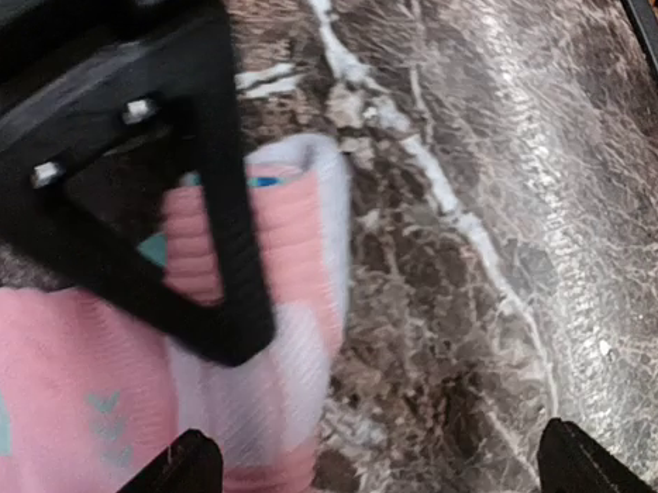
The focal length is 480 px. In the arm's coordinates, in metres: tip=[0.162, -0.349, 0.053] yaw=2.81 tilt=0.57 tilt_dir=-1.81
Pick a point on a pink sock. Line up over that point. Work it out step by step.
Pink sock: at (61, 395)
Where the gripper would land: (389, 407)
Offset right in the image ≈ -0.100 m
Offset up in the image ≈ 0.001 m
Image right, in the arm's axes = (cos(yaw), sin(yaw)) = (cos(2.81), sin(2.81)) = (-0.946, 0.326)
Image up, in the arm's axes = (-sin(yaw), cos(yaw)) = (-0.326, -0.946)
Move = offset right × image right + offset up × image up = -0.100 × (-0.946, 0.326) + 0.001 × (-0.326, -0.946) = (0.094, -0.034) m
New position = tip + move = (0.162, -0.349) + (0.094, -0.034) = (0.256, -0.383) m
Distance to move = √(0.094² + (-0.034)²) = 0.100 m
Lined up before the move (within 0.02 m)? 0.100 ≥ 0.02, so no
